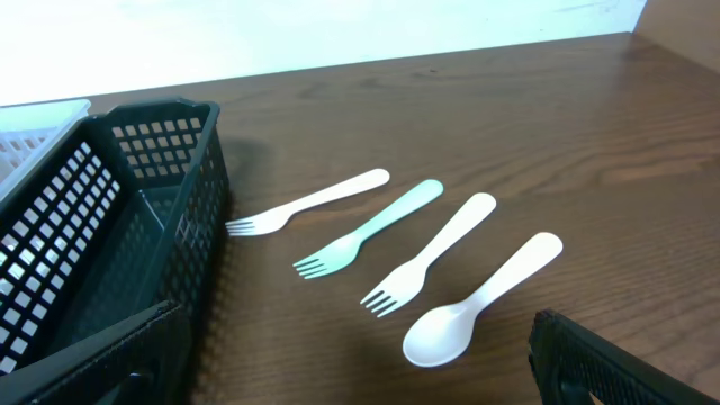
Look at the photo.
Along the tool axis, the teal fork at column 335, row 254 sits beyond the tool tip by 17.9cm.
To grasp the black basket at column 114, row 209, the jaws have to slide left.
The estimated depth of the white fork at column 398, row 288 from the camera is 26.8cm.
Looking down the gripper's axis, the fingertips are behind the black basket at column 114, row 209 by 23.1cm.
Compared with the fingertips, the teal fork at column 335, row 254 sits off to the side by 1.8cm to the left.
